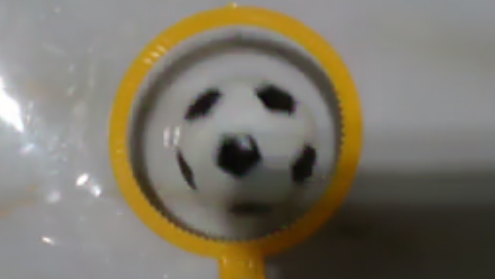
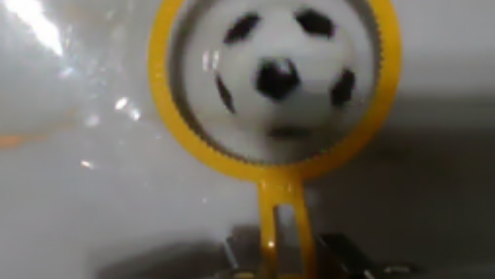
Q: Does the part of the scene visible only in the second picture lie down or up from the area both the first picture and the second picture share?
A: Down
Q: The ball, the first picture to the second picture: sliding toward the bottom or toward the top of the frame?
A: Toward the top
